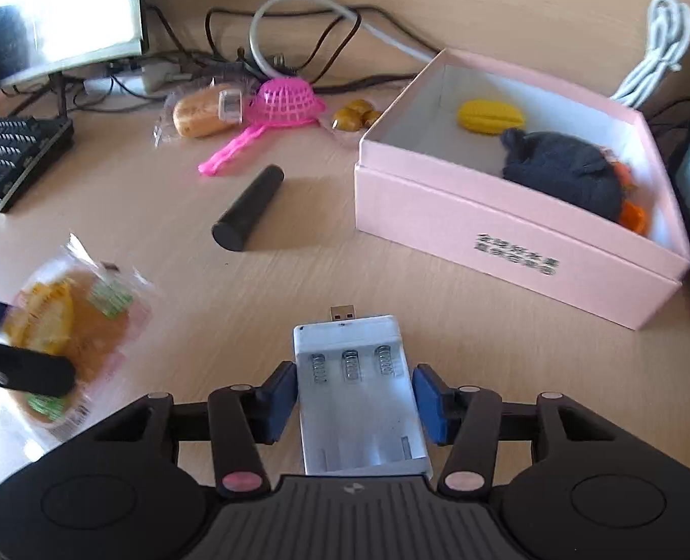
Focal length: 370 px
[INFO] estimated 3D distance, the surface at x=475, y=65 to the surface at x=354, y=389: 12 in.
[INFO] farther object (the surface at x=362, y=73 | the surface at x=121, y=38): The surface at x=362, y=73.
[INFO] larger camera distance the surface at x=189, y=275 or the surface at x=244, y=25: The surface at x=244, y=25.
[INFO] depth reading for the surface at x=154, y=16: 16 in.
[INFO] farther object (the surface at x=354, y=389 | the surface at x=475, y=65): The surface at x=475, y=65.
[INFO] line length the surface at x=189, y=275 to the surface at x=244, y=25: 14 in.
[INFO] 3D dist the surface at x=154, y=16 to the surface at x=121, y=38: 7 in.
